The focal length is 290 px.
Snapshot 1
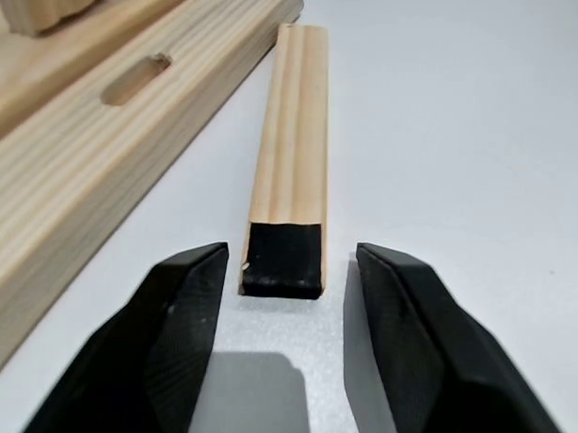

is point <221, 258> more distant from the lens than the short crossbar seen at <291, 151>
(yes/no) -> no
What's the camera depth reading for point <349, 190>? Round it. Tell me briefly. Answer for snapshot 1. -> Estimated at 5 inches.
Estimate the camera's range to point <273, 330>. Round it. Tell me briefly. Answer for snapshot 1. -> About 4 inches.
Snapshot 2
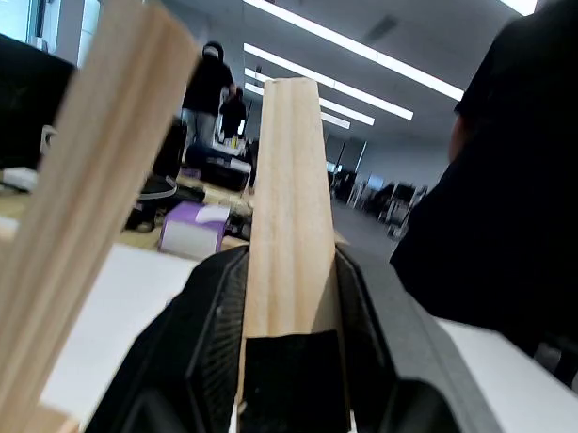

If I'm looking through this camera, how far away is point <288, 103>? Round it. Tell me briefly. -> Roughly 6 inches.
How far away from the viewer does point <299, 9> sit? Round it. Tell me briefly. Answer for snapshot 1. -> Depth: 8 inches.
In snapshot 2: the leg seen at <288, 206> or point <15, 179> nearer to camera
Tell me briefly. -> the leg seen at <288, 206>
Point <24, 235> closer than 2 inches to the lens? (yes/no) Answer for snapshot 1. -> no
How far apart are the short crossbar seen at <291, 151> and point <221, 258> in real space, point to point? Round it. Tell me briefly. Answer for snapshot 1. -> My estimate is 2 inches.
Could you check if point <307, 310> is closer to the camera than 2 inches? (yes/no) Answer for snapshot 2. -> no
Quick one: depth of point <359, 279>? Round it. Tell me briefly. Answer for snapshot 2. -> Close to 3 inches.
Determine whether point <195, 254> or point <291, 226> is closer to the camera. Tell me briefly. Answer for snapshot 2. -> Point <291, 226>, by the look of it.
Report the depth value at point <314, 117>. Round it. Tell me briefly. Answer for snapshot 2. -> It's 5 inches away.
